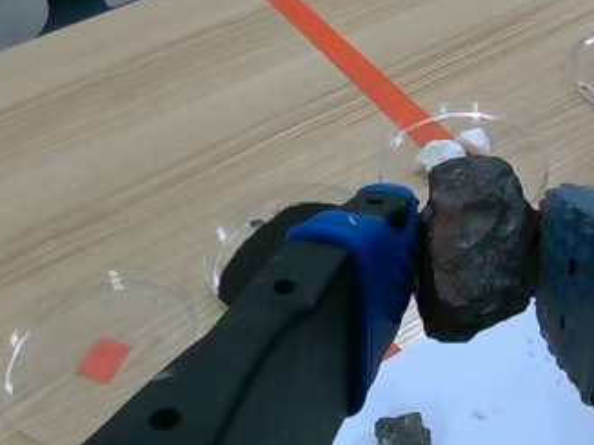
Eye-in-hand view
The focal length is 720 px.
Between the point at (224, 142) and the point at (553, 238), the one lying at greater depth is the point at (224, 142).
The distance separating the point at (149, 88) and the point at (315, 336) is roughly 40 centimetres.
The range from the camera to the point at (487, 440) is 28 centimetres.
The z-distance from the camera to the point at (149, 88) is 48 centimetres.
The camera is separated from the point at (266, 211) by 38 centimetres.
Measured from the camera, the farther of the point at (315, 336) and the point at (404, 115) is the point at (404, 115).
Measured in 3D, the distance from the point at (404, 115) to the point at (553, 238) is 30 centimetres.
